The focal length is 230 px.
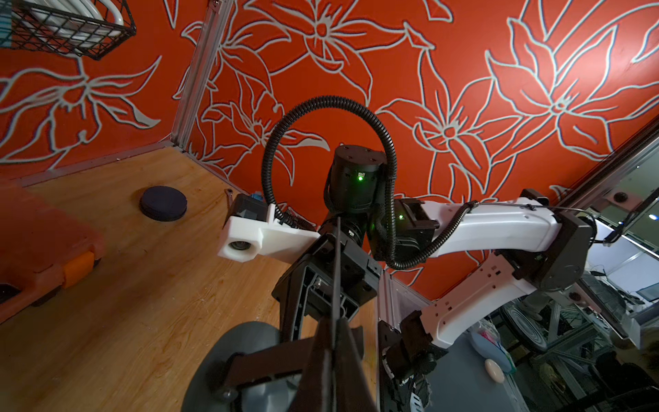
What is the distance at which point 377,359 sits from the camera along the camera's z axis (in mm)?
523

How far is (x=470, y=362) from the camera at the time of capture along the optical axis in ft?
2.33

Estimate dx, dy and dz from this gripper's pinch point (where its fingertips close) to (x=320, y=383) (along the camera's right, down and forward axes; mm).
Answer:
(-4, -3, -31)

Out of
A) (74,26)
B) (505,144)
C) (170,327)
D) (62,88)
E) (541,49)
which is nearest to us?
(74,26)

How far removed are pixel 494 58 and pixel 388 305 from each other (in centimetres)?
65.3

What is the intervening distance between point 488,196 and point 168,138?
3.125 ft

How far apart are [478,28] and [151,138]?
851 mm

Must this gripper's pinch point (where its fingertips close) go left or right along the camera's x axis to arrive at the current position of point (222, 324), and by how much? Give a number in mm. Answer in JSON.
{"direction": "left", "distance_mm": 188}

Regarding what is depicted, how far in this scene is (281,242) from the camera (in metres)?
0.22

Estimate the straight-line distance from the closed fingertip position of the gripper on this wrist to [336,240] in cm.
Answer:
12.1

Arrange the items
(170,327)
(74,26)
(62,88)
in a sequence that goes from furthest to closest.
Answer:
(62,88) > (170,327) > (74,26)

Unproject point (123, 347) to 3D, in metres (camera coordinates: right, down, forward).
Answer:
(-0.278, 0.184, 0.305)

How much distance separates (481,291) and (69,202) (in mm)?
728

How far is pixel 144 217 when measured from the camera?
453 millimetres

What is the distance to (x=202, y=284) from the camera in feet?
1.39

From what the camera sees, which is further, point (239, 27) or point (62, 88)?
point (239, 27)

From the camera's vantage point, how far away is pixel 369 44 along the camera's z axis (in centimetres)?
56.2

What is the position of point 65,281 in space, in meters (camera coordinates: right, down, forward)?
(-0.349, 0.100, 0.300)

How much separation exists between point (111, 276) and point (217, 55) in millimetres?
545

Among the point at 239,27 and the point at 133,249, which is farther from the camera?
the point at 239,27

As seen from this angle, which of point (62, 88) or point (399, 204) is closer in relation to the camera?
point (399, 204)

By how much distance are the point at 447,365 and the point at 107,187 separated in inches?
35.70

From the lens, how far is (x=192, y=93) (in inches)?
25.49

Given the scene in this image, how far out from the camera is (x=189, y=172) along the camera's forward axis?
0.62m

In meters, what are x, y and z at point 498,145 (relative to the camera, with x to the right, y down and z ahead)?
(0.434, -0.132, 0.608)

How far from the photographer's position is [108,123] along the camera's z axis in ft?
1.59

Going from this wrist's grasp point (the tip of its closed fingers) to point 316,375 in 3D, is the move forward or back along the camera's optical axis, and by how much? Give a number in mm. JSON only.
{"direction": "back", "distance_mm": 29}
